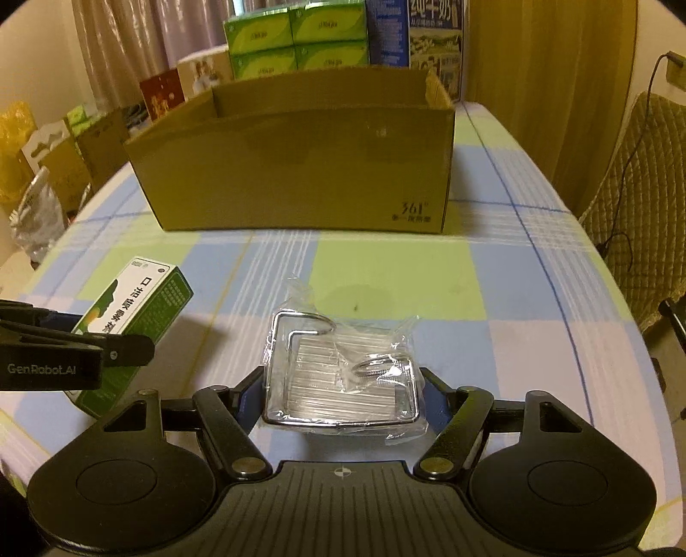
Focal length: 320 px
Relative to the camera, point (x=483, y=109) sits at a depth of 57.5 cm.
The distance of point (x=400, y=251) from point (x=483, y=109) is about 54.2 cm.
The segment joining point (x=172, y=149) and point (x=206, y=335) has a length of 18.7 cm.
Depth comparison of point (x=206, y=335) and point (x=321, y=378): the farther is point (x=206, y=335).
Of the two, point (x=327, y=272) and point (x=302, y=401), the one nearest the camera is point (x=302, y=401).
